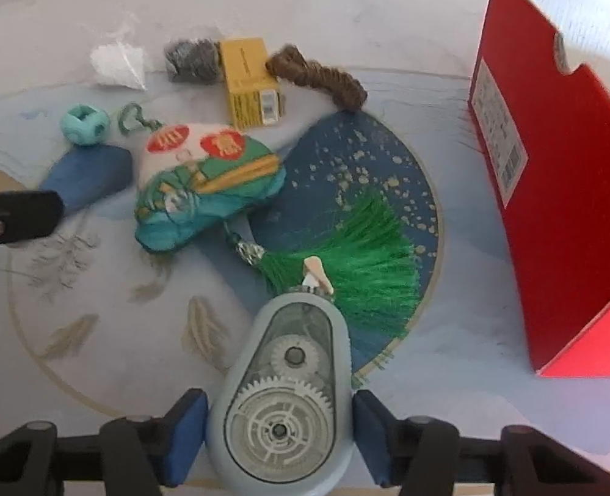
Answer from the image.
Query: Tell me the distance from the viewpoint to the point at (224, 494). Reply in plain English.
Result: Somewhere near 15.3 cm.
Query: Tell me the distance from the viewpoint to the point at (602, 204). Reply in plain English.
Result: Somewhere near 13.8 cm.
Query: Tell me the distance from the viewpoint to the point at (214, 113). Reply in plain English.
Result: Somewhere near 29.5 cm.
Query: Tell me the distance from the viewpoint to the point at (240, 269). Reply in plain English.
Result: Somewhere near 21.7 cm.
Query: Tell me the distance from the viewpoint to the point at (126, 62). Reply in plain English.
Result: Somewhere near 30.6 cm.
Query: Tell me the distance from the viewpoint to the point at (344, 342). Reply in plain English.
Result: Somewhere near 14.7 cm.
